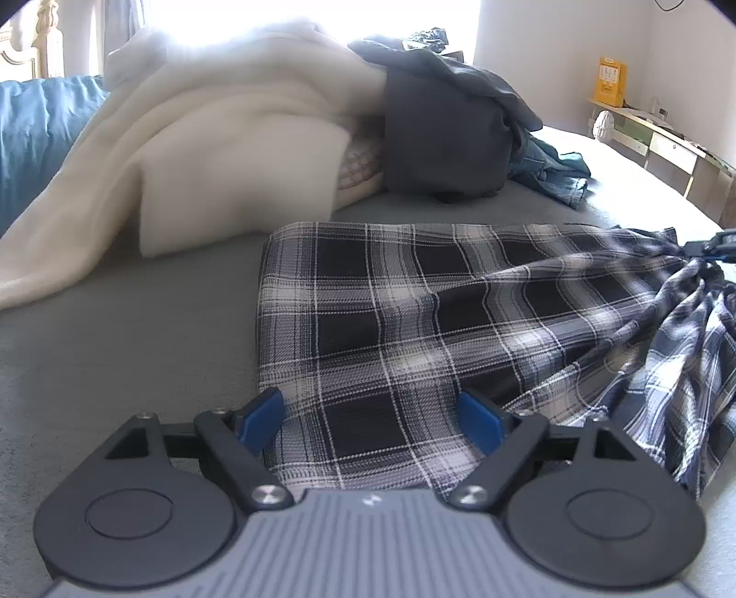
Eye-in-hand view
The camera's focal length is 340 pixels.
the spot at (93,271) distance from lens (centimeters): 21.4
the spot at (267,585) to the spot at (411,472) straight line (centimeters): 9.1
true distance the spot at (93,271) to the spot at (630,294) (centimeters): 41.6
